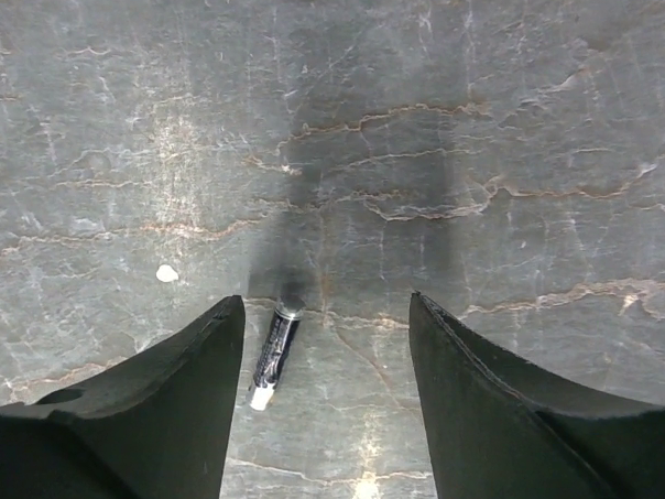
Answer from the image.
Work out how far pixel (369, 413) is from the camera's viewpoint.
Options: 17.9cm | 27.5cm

17.9cm

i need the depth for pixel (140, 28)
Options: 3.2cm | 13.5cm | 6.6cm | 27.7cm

13.5cm

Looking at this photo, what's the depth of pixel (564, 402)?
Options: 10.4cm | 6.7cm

6.7cm

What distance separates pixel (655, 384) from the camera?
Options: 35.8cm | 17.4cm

17.4cm

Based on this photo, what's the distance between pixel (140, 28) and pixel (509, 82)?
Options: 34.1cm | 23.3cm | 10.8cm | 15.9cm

10.8cm

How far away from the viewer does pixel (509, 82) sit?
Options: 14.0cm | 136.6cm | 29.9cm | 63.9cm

14.0cm

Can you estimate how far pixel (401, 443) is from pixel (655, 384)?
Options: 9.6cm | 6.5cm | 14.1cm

9.6cm

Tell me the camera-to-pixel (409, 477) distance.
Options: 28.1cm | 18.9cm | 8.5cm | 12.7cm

18.9cm

